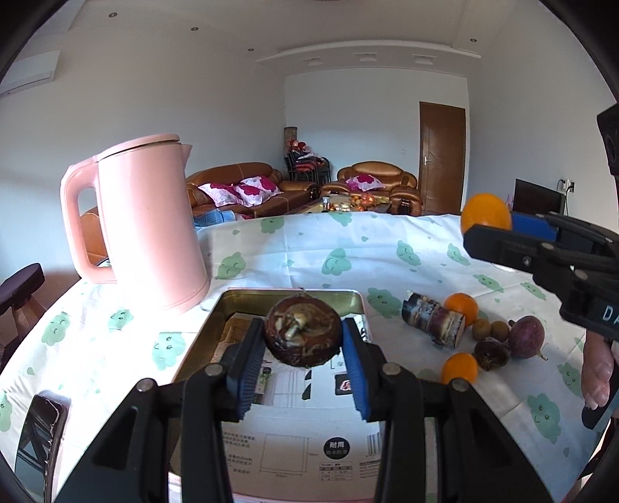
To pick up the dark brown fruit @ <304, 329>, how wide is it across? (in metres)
0.035 meters.

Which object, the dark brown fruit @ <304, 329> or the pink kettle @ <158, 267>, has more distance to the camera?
The pink kettle.

